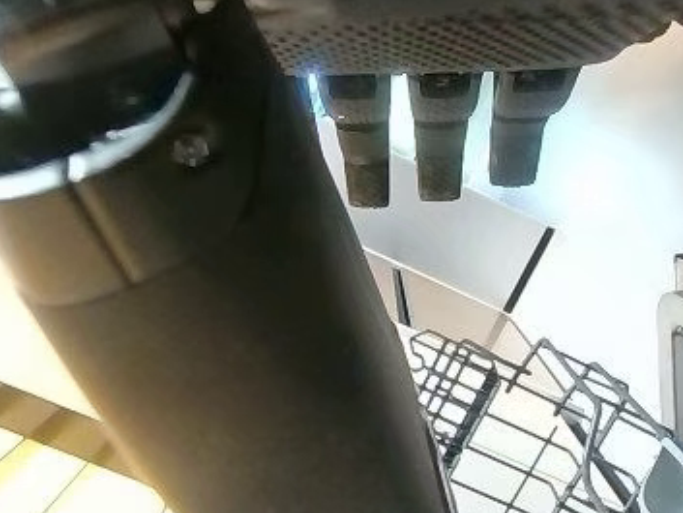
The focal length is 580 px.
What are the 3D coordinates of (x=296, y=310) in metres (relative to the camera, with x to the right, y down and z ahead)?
(-0.005, 0.006, 0.061)

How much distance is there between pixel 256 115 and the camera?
0.186 feet

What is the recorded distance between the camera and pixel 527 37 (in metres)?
0.079

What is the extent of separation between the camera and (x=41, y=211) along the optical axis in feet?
0.176

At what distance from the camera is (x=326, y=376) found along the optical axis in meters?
0.064

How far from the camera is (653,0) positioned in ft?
0.203

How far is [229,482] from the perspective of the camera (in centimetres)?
6.7

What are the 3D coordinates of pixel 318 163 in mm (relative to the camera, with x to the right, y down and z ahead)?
(-2, -10, 64)

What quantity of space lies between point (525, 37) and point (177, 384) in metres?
0.062

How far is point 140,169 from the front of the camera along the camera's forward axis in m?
0.053

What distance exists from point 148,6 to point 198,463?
46 mm

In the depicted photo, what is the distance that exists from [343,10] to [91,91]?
0.087ft

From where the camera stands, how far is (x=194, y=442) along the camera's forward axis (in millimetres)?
64

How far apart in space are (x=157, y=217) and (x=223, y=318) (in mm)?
11

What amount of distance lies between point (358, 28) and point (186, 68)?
0.032 meters

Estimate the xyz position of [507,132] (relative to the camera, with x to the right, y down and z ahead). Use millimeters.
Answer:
(44, -33, 155)

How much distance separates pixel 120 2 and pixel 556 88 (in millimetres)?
104

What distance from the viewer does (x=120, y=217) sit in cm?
5.4
